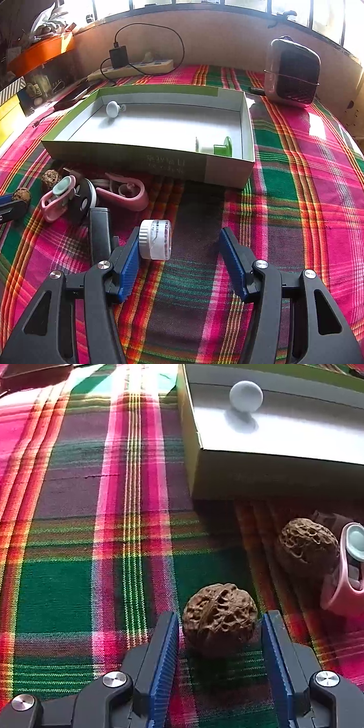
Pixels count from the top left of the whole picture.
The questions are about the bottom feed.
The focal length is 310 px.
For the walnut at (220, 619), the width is 2.9 cm.
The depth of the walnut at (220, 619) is 11.0 cm.
